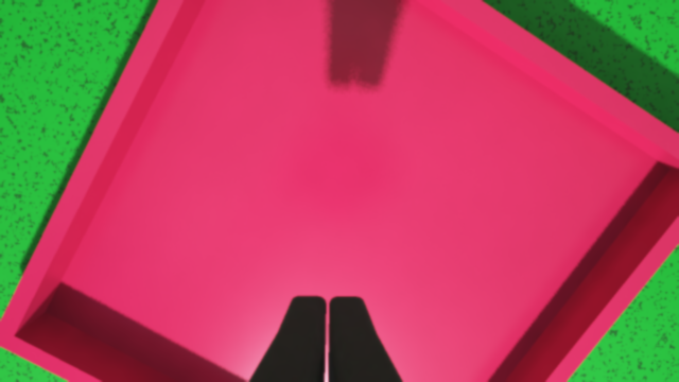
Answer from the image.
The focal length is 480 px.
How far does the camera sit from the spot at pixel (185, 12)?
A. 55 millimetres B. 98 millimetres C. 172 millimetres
C
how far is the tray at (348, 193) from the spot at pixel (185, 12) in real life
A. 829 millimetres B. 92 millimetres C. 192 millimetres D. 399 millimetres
B
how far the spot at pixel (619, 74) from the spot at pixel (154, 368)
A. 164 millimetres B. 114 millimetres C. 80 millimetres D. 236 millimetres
D
